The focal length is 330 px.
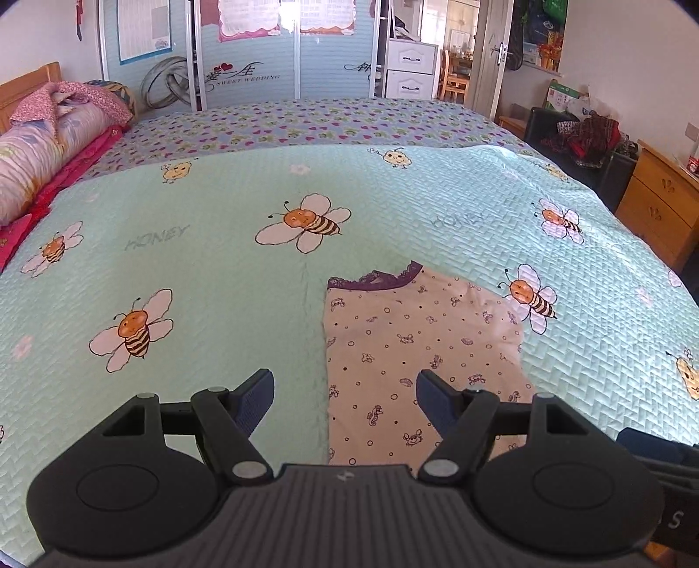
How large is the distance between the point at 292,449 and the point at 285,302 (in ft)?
0.633

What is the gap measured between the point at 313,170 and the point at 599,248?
67.7 centimetres

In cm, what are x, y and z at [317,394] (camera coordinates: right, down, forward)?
(-2.9, 10.2, 32.5)

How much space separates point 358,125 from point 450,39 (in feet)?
14.401

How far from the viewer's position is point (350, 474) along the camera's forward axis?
5.7 centimetres

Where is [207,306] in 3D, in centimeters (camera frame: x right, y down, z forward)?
(-18.2, 1.4, 40.6)

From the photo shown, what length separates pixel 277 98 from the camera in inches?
77.42

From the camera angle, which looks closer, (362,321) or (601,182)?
(362,321)

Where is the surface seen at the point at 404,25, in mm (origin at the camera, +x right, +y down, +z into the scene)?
(446, -2025, 1774)

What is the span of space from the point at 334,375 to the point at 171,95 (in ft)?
7.877

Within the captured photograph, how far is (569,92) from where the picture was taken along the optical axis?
1.452 meters

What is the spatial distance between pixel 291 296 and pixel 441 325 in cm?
19.4

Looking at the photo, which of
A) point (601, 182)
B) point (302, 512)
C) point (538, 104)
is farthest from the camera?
point (538, 104)

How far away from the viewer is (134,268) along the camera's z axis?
0.454 meters

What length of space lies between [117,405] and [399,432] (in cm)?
31.1

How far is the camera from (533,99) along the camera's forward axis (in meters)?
1.951

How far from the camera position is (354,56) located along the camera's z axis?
1839 millimetres

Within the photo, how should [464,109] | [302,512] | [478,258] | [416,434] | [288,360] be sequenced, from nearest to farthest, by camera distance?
1. [302,512]
2. [416,434]
3. [288,360]
4. [478,258]
5. [464,109]

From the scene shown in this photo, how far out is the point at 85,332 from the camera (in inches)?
14.00

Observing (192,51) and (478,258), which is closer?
(478,258)

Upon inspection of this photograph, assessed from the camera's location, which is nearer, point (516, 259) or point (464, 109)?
point (516, 259)

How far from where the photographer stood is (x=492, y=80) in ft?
6.629

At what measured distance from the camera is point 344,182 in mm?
660
